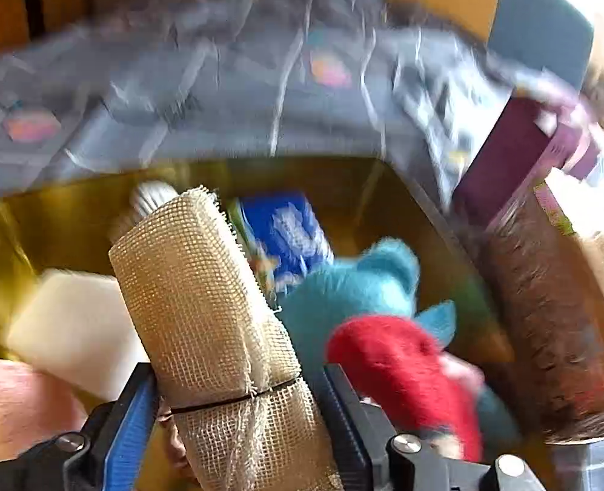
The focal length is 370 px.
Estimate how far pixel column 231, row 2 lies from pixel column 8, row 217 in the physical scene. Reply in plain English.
roughly 54.2 centimeters
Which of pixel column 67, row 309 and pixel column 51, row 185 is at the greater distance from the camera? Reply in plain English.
Pixel column 51, row 185, it's more distant.
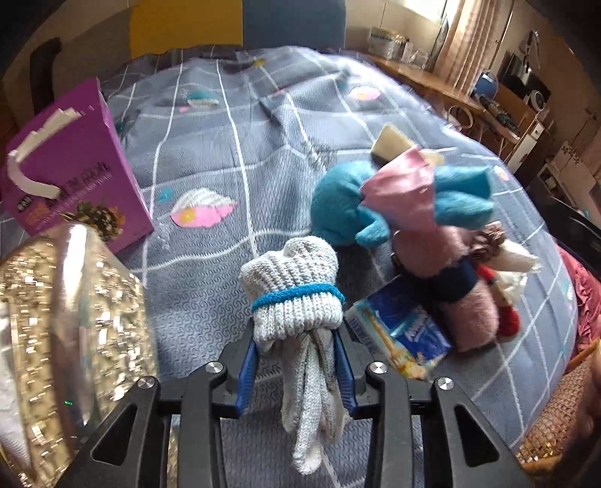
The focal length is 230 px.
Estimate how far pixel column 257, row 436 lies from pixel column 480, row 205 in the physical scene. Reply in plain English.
roughly 21.1 centimeters
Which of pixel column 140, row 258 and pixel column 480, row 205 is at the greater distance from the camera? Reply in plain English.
Pixel column 140, row 258, it's more distant.
